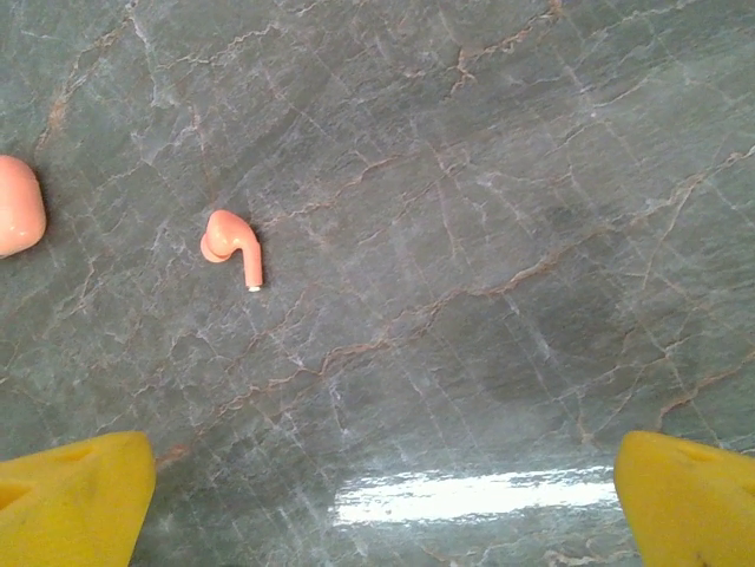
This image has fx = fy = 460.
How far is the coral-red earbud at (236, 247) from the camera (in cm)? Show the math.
Real size ≈ 2.5 cm
Endpoints: (207, 226), (263, 267)
Size in the image = √((263 - 207)² + (267 - 226)²) = 69 px
Distance from the camera = focal length × real size / size in the image = 460 × 2.5 / 69 = 16.7 cm
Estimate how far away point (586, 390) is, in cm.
13.9
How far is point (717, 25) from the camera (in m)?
0.12
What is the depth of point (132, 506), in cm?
8.7
